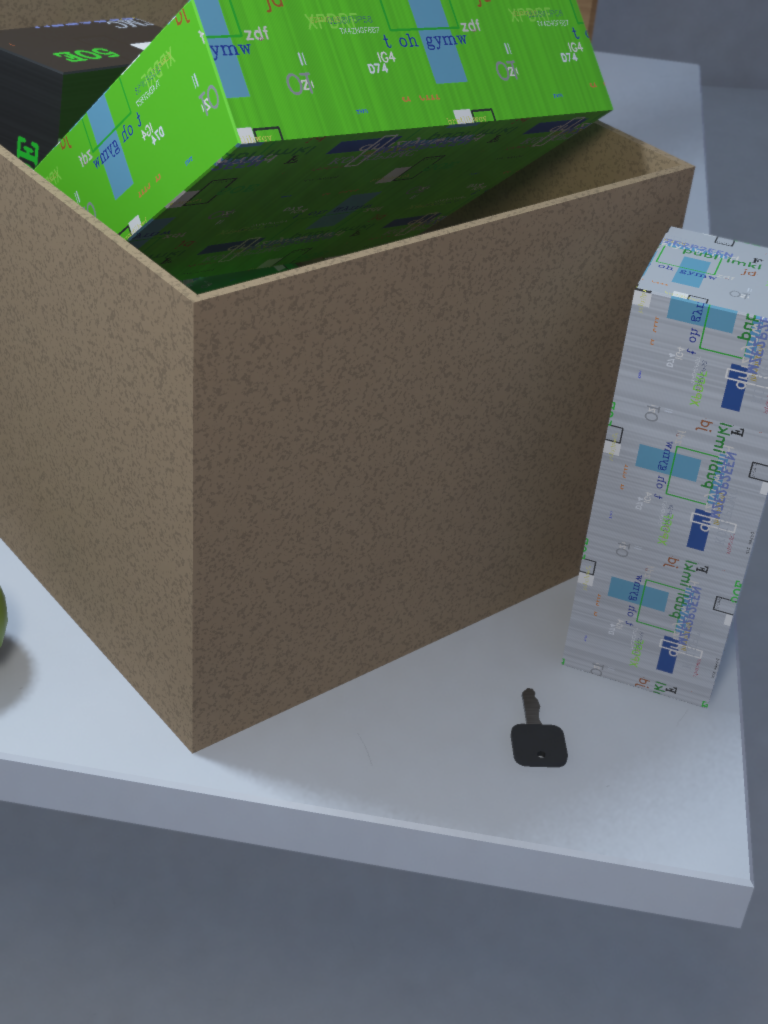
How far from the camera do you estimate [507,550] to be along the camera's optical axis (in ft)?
2.344

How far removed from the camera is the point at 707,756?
66.5 cm

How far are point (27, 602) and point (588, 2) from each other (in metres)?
1.196

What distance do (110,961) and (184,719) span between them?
1.016m

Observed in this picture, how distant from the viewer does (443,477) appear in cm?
65.3

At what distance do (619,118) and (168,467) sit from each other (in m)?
0.872

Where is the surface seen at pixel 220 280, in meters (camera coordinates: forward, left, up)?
(0.739, 0.082, 0.116)

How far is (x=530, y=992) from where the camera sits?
156.4 cm

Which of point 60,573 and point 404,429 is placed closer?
point 404,429

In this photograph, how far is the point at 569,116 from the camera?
64.5cm

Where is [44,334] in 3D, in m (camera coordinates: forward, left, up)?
(0.627, 0.144, 0.076)

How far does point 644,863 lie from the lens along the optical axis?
0.611 metres

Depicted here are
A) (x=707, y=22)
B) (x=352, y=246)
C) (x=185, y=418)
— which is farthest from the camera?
(x=707, y=22)

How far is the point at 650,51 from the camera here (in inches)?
154.03

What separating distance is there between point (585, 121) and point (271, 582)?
251 mm

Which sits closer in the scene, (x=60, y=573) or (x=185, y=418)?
(x=185, y=418)

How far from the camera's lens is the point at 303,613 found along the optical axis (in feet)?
2.101
